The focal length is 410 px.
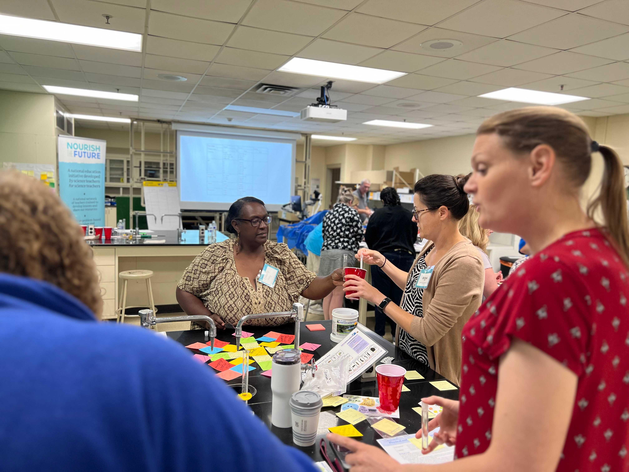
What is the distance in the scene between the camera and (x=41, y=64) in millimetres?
4738

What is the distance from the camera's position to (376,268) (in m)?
4.46

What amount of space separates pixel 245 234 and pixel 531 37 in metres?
2.82

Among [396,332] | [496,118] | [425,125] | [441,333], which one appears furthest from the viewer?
[425,125]

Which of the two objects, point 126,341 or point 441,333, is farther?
point 441,333

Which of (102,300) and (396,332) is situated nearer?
(102,300)

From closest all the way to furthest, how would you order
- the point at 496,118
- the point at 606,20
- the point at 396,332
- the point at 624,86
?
the point at 496,118 → the point at 396,332 → the point at 606,20 → the point at 624,86

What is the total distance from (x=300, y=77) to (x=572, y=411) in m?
4.82

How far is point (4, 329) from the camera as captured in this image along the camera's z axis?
41 centimetres

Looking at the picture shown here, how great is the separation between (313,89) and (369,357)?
4624mm

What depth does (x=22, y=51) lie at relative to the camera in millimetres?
4277

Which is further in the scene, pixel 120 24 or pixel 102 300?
pixel 120 24

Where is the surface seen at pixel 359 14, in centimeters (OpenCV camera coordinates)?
(33, -163, 304)

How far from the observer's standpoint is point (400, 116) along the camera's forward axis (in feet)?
23.9

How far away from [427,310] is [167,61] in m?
3.99

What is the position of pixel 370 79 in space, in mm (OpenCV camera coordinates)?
(662, -1850, 4914)

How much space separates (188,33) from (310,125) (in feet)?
16.7

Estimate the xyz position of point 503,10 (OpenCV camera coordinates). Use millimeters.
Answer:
(1304, -1554, 2859)

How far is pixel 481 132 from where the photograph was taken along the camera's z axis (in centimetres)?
70

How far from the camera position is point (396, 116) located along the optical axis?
23.7 ft

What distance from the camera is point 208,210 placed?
841 centimetres

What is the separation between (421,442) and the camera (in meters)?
1.17

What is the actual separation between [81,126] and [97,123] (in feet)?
3.85
